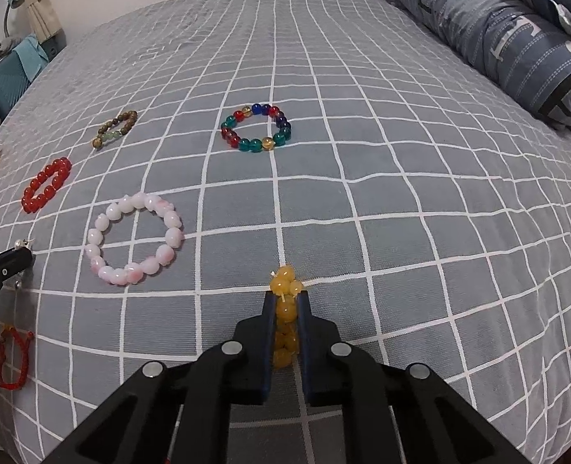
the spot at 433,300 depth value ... 12.7 centimeters
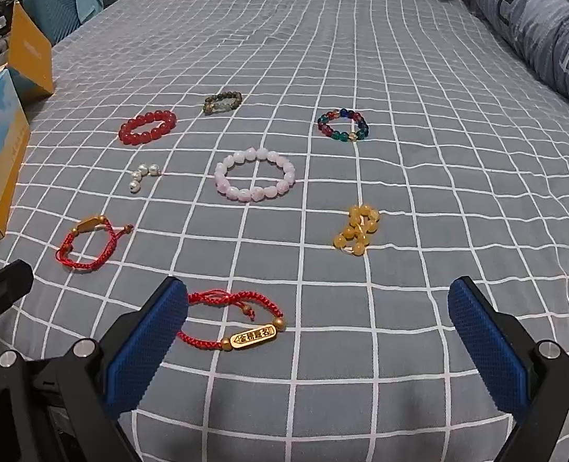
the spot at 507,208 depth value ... 26.2 centimeters
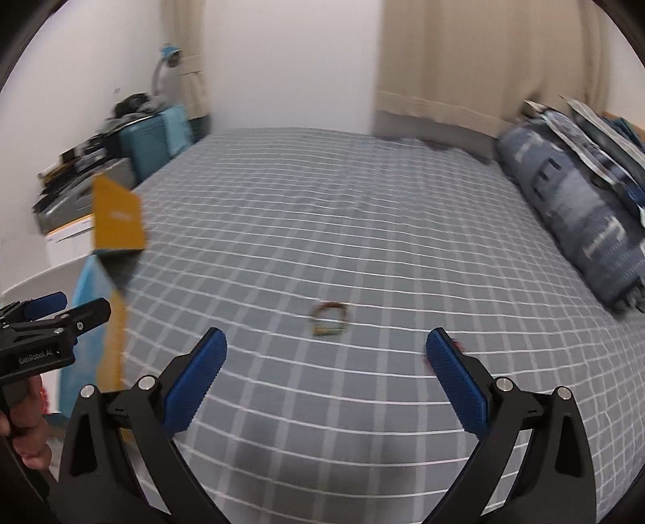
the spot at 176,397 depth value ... 6.1 centimeters
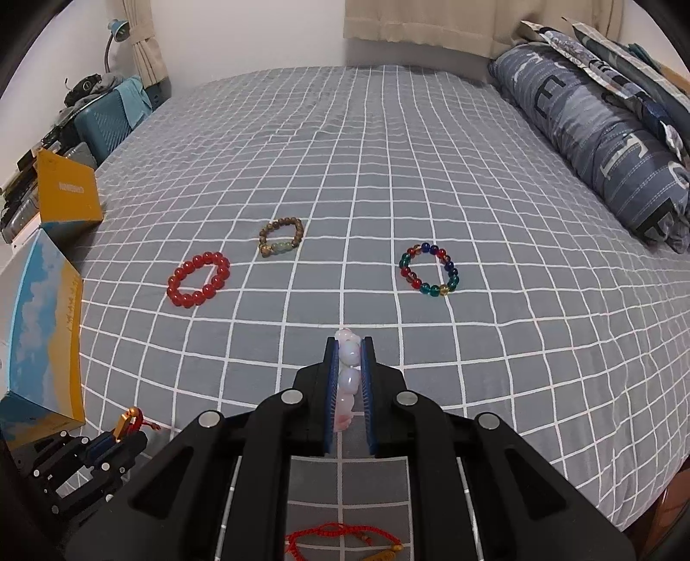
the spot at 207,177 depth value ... 39.9 centimeters
